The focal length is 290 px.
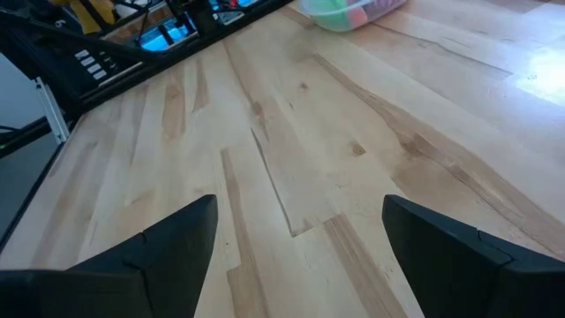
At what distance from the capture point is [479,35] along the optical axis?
30.4 centimetres

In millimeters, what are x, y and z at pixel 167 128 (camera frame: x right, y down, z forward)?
(-176, -48, 441)

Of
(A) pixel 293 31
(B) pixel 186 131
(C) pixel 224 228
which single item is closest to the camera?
(C) pixel 224 228

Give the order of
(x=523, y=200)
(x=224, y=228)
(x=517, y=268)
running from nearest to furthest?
(x=517, y=268) → (x=523, y=200) → (x=224, y=228)

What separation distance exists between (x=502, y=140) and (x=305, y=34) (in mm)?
365

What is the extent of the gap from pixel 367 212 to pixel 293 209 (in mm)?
61

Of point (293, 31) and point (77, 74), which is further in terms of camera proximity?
point (77, 74)

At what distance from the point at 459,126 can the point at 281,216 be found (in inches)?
6.47

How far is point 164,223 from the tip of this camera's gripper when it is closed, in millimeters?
53

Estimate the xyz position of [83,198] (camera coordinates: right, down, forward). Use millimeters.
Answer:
(-272, 53, 391)

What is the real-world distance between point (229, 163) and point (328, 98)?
136mm

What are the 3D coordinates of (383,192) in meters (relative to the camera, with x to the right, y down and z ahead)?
(0.078, 0.025, 0.219)

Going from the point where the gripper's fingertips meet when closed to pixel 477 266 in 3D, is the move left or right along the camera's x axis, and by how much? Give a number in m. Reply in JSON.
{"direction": "right", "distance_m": 0.036}

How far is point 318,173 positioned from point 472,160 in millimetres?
119

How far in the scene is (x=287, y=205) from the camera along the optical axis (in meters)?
0.247

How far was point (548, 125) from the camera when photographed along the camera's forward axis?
0.669ft

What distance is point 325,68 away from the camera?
1.258 ft

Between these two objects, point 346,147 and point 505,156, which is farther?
point 346,147

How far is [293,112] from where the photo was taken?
0.341 m

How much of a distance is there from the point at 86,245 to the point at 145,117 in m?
0.260

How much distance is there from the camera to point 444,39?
326 mm

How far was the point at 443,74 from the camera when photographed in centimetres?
28.5

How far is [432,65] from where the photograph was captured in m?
0.301

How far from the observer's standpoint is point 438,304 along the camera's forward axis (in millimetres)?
82

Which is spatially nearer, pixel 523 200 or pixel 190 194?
pixel 523 200

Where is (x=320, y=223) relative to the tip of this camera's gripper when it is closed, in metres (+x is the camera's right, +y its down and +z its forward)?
(0.019, 0.031, 0.112)

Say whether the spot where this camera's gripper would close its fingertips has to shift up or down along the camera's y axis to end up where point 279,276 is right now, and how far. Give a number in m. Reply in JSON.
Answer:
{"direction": "down", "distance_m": 0.064}
